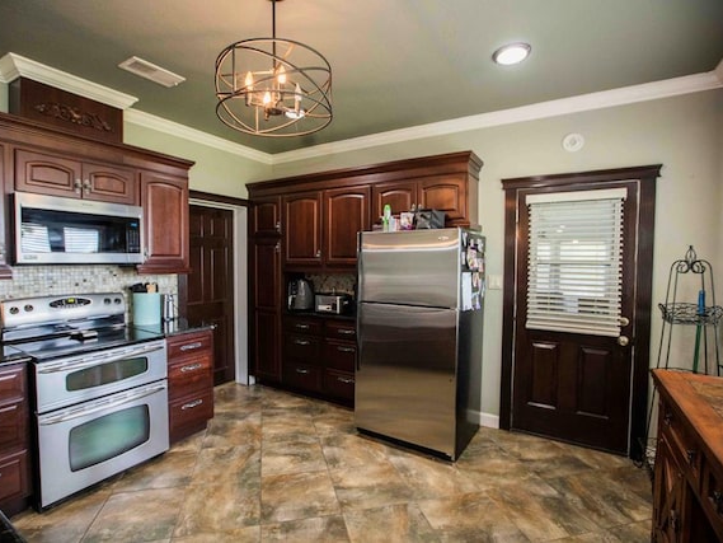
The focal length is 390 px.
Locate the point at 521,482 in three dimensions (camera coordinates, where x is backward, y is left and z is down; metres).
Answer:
(-2.57, -1.03, 1.37)

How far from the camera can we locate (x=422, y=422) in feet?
9.48

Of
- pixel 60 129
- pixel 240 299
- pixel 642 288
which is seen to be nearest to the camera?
pixel 60 129

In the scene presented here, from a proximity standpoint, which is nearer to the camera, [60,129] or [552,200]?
[60,129]

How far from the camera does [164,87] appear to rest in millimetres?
2727

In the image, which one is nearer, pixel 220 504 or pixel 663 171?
pixel 220 504

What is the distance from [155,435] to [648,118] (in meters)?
4.12

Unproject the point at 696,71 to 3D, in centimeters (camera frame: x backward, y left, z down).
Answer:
(-258, -215, -128)

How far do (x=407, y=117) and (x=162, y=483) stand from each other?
3.30 m

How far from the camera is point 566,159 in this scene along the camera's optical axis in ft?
10.1

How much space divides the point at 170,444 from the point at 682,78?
440 centimetres

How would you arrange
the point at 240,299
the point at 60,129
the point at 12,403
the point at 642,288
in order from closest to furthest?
the point at 12,403 → the point at 60,129 → the point at 642,288 → the point at 240,299

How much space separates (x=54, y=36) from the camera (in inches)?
82.9

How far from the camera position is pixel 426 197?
3.22 meters

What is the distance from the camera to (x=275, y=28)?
200 cm

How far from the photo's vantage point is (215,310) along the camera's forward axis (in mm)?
4241

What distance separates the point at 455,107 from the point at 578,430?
271cm

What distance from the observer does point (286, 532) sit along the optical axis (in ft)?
6.73

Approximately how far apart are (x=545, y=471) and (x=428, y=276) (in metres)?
1.54

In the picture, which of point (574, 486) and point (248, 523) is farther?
point (574, 486)

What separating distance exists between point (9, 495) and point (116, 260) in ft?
4.80

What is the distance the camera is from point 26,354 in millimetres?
2105

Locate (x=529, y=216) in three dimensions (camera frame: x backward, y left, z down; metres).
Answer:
(-3.19, -1.34, -0.44)
